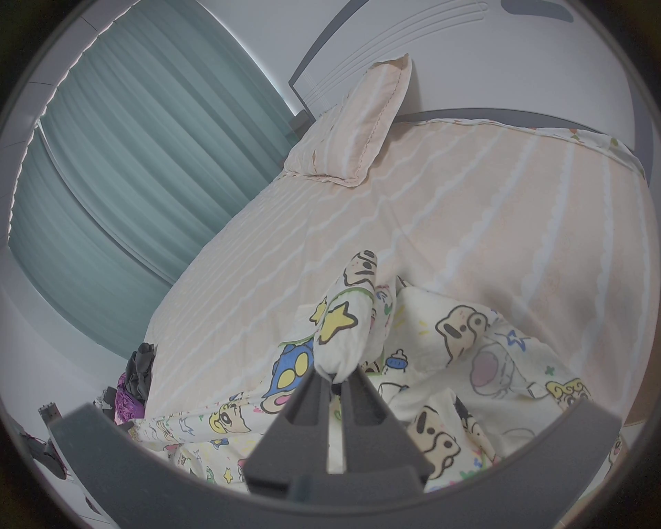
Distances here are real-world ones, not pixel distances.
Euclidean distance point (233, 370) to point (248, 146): 1507 millimeters
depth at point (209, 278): 568 millimeters
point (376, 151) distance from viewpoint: 381 millimeters
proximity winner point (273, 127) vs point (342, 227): Point (342, 227)
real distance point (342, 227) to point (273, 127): 1455 millimeters
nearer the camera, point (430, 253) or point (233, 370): Point (430, 253)
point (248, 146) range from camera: 1160 millimeters
